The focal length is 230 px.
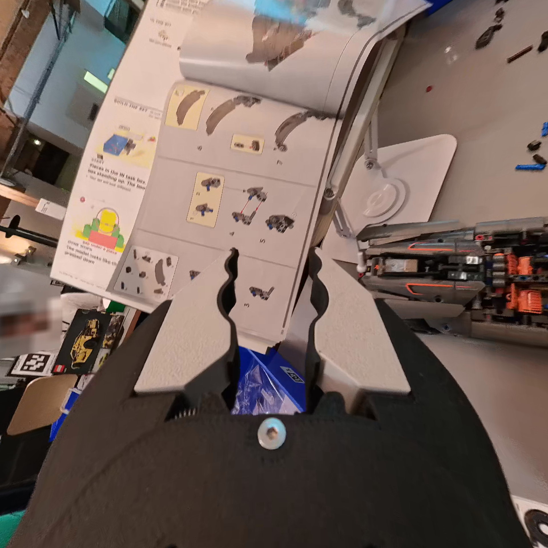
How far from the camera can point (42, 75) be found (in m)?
4.328

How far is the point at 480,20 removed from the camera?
1.236 ft

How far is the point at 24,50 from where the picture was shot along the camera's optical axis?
13.336 ft

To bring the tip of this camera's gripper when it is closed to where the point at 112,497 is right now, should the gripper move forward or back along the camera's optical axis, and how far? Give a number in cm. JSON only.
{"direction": "back", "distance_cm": 11.1}

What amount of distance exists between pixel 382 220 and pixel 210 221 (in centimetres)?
27.8

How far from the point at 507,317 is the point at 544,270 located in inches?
2.04

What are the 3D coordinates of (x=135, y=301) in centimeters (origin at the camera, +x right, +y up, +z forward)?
(-15.3, -3.0, 25.4)

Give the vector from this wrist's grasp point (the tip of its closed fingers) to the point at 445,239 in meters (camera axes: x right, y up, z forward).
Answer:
(0.182, 0.021, 0.092)

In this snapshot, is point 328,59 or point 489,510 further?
point 328,59

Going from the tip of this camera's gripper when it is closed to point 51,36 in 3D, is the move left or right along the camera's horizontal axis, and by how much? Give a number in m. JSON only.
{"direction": "left", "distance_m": 4.159}

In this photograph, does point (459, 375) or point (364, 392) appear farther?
point (459, 375)

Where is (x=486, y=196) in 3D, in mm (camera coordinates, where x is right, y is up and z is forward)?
(270, 99, 292)

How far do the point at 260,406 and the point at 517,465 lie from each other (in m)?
0.331

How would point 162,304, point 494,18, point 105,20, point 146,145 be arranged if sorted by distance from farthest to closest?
point 105,20 > point 494,18 > point 146,145 > point 162,304

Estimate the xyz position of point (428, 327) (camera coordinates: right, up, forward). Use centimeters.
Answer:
(17.6, -6.1, 26.1)

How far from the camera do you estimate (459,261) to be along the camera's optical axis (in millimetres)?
227

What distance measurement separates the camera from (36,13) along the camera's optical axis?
13.145 ft

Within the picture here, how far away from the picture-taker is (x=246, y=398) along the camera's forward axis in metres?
0.451

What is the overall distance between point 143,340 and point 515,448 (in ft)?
1.077

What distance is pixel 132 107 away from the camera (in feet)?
0.905

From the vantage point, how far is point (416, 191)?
1.166 ft

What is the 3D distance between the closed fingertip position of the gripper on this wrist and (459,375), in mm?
262

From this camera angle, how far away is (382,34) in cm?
20.2

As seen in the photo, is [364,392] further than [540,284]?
No

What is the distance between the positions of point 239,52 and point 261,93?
3.9cm

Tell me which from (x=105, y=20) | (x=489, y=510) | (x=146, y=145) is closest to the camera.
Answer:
(x=489, y=510)

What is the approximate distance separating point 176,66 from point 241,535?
396 millimetres
